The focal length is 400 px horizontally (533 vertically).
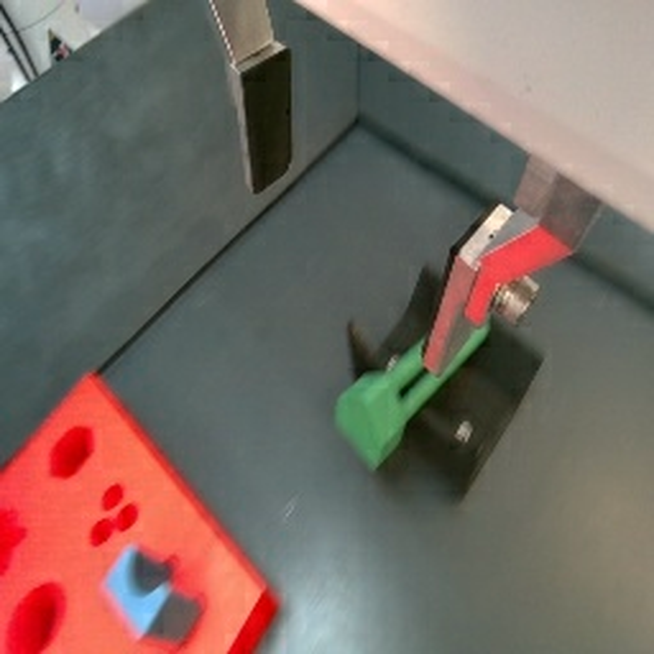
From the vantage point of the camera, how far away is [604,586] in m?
0.281

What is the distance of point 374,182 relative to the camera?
494 millimetres

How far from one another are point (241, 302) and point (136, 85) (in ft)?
0.685

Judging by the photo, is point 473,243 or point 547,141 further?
point 473,243

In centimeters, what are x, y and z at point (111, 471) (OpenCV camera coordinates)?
(-17.0, 8.7, 32.3)

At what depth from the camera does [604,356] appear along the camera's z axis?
1.161 ft

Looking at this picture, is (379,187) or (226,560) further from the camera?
(379,187)

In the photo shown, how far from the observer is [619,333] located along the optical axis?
1.183 feet

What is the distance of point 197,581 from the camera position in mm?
277

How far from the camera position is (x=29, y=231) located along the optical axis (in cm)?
39.6

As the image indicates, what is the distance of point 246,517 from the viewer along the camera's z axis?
0.342m

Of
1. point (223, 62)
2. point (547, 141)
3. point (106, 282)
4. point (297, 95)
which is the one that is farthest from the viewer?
point (297, 95)

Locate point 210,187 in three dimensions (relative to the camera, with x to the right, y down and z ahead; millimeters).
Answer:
(-126, -124, 465)

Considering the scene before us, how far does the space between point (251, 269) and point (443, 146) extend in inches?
9.86

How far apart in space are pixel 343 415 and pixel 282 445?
10.7 cm

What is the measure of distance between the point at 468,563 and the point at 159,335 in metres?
0.346

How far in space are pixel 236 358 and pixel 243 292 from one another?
0.066 metres

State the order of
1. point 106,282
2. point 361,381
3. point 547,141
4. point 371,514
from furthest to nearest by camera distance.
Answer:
point 106,282 → point 371,514 → point 361,381 → point 547,141

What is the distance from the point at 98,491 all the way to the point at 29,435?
0.484 ft

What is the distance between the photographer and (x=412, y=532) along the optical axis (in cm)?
31.6

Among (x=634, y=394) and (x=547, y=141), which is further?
(x=634, y=394)

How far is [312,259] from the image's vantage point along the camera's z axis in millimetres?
455

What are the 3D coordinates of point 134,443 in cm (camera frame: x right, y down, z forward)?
(-15.4, 7.1, 33.1)
